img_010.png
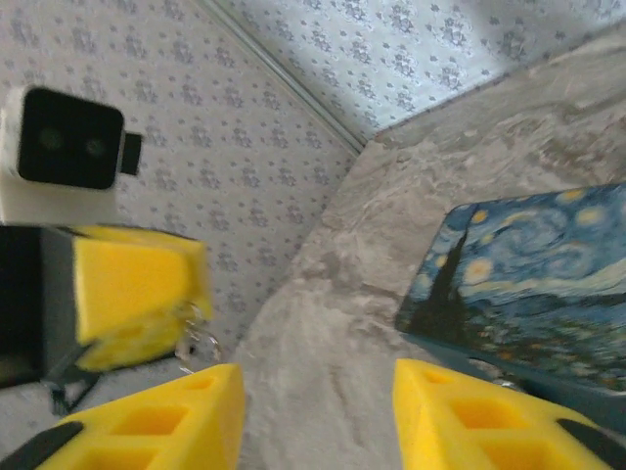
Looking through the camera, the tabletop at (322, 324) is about fifty-four centimetres away.
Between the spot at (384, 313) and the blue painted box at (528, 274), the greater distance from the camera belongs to the spot at (384, 313).
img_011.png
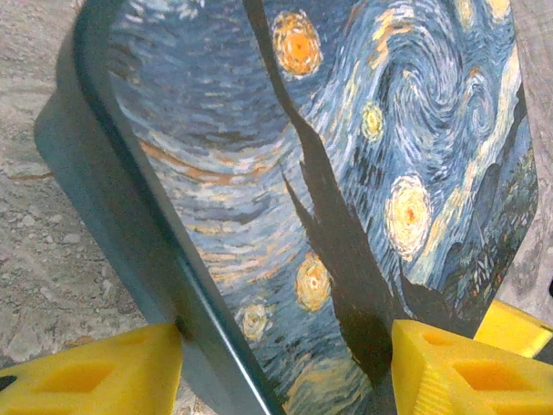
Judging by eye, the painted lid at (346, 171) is eight centimetres from the camera.
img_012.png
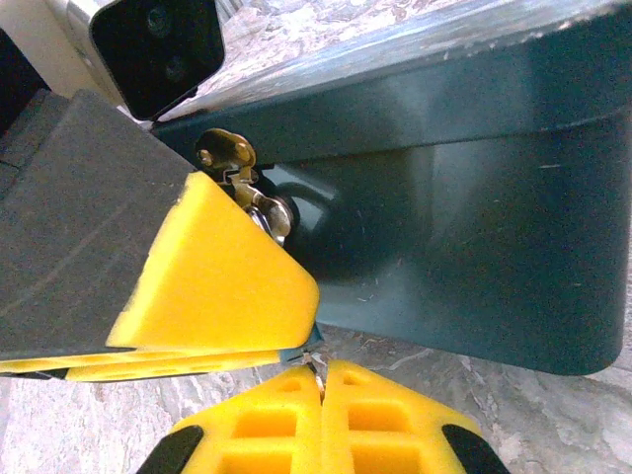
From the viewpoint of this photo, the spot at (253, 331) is eight centimetres away.
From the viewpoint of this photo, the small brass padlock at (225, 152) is ten centimetres away.
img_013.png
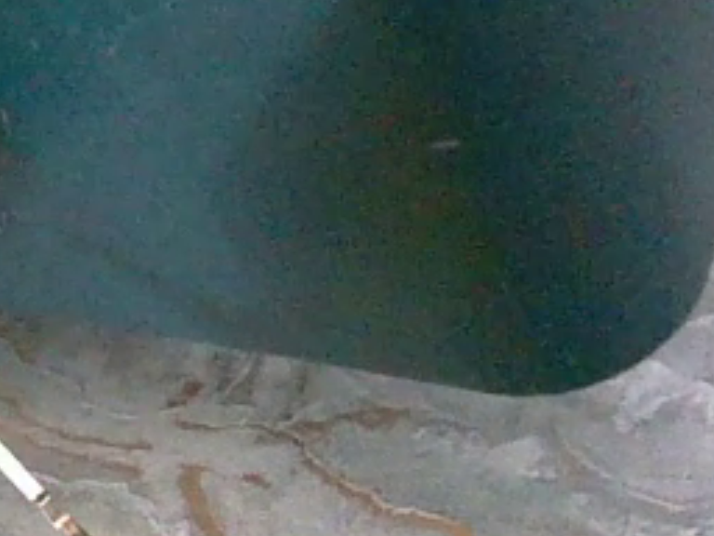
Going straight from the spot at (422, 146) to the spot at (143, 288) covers four centimetres.
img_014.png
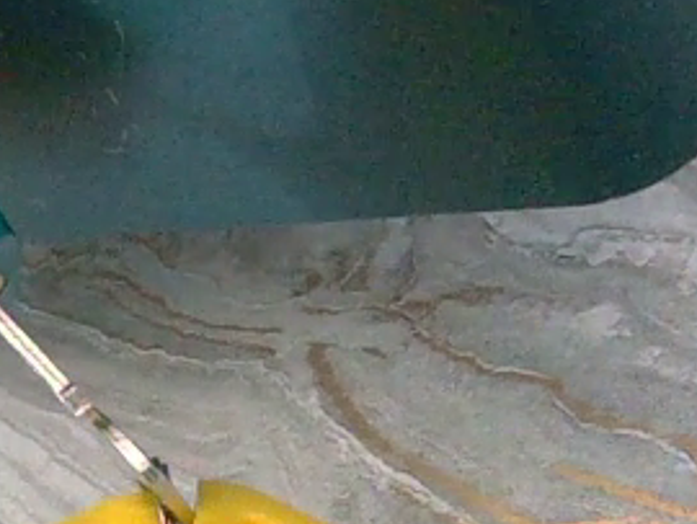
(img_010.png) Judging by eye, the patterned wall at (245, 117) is eighty-two centimetres from the camera.
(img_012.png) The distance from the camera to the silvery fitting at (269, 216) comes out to ten centimetres.
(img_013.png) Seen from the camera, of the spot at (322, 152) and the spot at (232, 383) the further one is the spot at (232, 383).
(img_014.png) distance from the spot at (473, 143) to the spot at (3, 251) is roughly four centimetres
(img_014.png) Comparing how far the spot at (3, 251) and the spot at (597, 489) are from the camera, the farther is the spot at (597, 489).
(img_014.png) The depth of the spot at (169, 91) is ten centimetres.
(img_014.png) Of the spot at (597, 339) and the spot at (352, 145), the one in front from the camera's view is the spot at (352, 145).
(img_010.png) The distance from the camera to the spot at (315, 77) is eighty-four centimetres.
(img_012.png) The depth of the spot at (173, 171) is seven centimetres.
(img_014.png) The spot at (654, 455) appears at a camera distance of thirteen centimetres.
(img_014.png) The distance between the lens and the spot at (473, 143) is nine centimetres.
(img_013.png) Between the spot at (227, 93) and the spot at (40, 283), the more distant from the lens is the spot at (40, 283).
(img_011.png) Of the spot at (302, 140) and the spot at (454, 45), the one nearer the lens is the spot at (302, 140).
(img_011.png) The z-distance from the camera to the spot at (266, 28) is six centimetres.
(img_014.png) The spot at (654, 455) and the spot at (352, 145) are six centimetres apart.
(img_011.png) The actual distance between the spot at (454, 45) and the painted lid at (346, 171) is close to seven centimetres.
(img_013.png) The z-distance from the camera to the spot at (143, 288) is ten centimetres.
